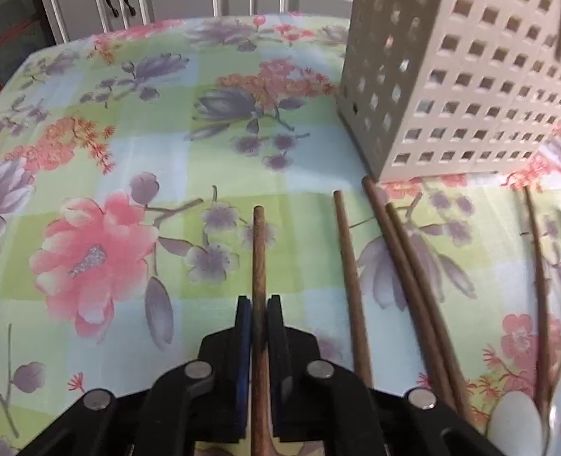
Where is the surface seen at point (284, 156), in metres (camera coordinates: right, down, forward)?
(0.003, -0.044, 0.197)

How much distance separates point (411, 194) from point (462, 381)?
0.366ft

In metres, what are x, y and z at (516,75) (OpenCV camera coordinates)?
(0.125, -0.078, 0.124)

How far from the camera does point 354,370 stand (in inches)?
5.19

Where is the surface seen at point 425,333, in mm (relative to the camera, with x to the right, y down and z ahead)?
(69, 50, 139)

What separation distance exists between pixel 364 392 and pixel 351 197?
0.13 meters

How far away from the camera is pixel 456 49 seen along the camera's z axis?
4.38 inches

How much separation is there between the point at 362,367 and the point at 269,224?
0.279 ft

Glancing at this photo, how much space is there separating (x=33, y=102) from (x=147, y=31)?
15.2cm

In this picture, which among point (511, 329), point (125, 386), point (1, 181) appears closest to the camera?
point (125, 386)

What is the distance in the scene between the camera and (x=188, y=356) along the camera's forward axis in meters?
0.13

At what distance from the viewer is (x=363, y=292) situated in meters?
0.15

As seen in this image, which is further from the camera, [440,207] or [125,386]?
[440,207]

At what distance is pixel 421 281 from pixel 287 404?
0.11 metres

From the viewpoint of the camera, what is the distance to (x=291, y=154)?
0.652ft

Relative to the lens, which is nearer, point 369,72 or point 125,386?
point 125,386

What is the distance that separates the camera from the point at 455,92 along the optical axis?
133 mm

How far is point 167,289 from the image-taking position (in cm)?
14.6

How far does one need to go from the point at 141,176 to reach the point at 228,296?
0.306 ft

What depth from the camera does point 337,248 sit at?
16.5 centimetres

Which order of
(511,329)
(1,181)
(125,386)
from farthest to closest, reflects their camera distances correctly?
(1,181) > (511,329) > (125,386)

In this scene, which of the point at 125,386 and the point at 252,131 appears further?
the point at 252,131

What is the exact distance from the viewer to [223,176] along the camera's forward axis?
18.6 centimetres
